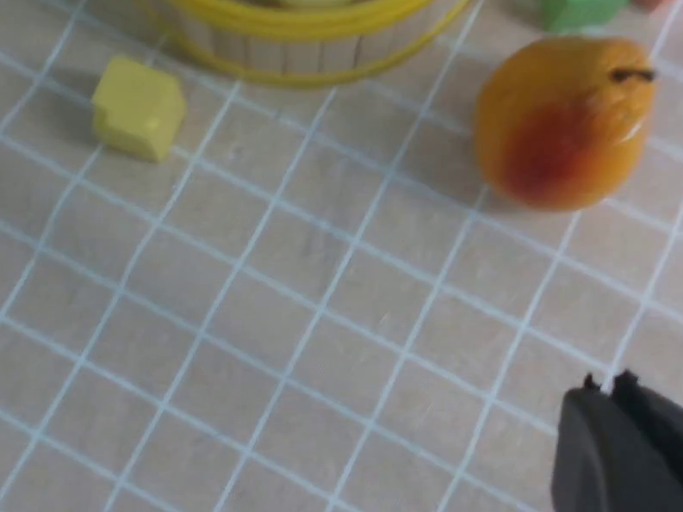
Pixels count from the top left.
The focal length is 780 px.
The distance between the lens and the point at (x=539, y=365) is 38 cm.
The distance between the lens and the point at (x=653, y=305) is 38 cm.
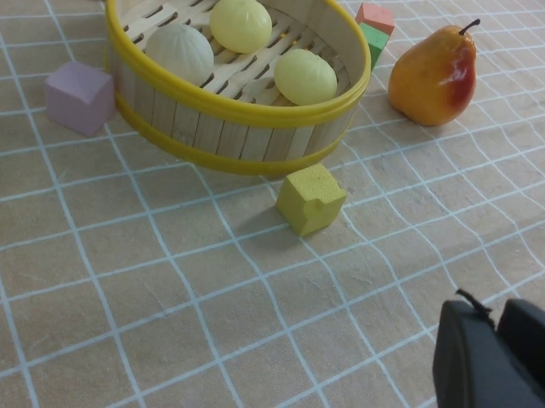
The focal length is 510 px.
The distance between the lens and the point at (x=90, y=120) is 37 cm.
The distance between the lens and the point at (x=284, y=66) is 42 cm.
